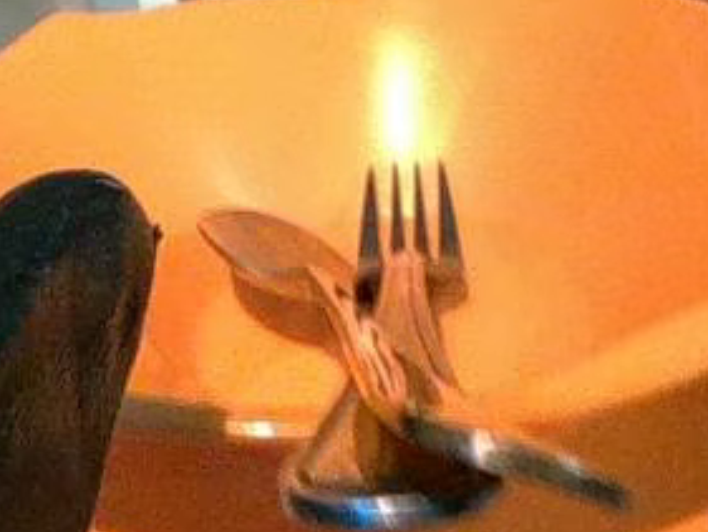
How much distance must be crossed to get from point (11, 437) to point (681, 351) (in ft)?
0.251

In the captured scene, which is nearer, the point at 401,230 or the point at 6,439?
the point at 6,439

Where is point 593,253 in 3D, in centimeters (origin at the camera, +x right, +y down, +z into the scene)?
(5.1, -0.3, 21.7)

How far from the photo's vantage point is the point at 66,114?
0.233m

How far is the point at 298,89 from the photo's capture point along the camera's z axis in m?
0.256

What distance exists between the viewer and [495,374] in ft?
0.671

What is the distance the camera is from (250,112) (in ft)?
0.829

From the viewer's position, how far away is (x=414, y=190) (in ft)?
0.815

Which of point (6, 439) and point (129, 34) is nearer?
point (6, 439)

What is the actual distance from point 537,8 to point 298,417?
162mm

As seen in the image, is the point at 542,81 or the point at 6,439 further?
the point at 542,81

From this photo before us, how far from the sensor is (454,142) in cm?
25.1

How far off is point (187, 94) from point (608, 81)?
10.2 cm

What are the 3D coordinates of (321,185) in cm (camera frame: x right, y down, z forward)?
(-0.8, -2.0, 25.1)

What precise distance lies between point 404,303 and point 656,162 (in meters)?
0.070

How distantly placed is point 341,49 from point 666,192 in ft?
0.308

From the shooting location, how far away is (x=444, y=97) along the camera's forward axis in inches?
10.00

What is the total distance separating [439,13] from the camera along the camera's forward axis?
0.260 metres

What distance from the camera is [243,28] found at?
257mm

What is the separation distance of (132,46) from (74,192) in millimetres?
169

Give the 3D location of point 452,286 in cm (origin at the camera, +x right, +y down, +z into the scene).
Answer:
(2.2, 0.4, 22.6)
